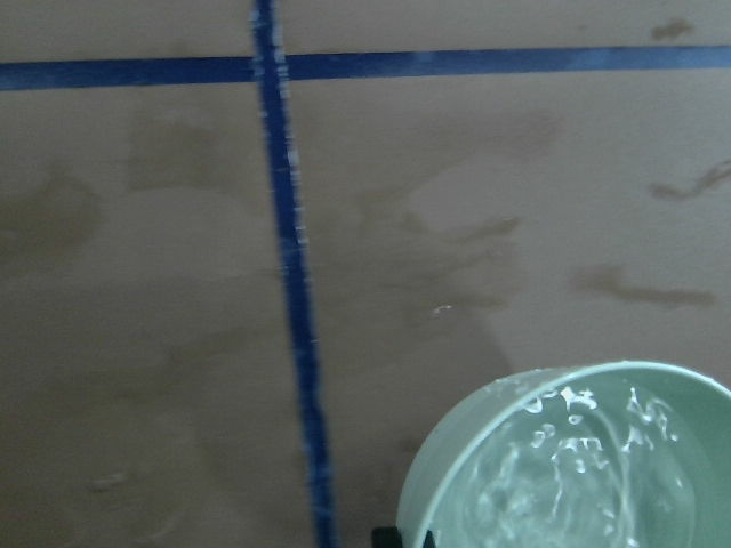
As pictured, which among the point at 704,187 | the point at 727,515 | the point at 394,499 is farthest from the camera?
the point at 704,187

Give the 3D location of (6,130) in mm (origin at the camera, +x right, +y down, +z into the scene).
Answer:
(-131, -53, 192)

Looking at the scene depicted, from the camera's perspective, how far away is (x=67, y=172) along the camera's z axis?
0.20 metres

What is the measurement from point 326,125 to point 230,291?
7.5 cm

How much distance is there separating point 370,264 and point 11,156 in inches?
5.42

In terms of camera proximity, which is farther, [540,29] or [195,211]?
[540,29]

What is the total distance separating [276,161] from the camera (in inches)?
8.13

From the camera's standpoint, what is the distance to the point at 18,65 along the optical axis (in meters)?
0.19

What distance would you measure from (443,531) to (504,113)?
163 mm

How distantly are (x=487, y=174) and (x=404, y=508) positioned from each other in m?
0.13

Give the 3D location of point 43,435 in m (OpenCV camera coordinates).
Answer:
(-0.119, 0.058, 0.195)

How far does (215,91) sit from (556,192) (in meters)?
0.14

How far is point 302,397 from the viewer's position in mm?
209

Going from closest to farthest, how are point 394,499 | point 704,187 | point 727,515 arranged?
point 727,515 → point 394,499 → point 704,187

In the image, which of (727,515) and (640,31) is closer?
(727,515)

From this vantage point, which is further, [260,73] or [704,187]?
[704,187]

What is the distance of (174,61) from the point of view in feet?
0.66

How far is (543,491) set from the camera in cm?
18.9

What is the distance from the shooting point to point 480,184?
22.0 cm

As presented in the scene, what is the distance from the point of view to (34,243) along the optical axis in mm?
194

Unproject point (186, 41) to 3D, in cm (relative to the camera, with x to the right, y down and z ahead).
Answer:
(-6.8, -8.9, 20.1)

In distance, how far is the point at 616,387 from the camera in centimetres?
18.3

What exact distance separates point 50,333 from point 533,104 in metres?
0.21
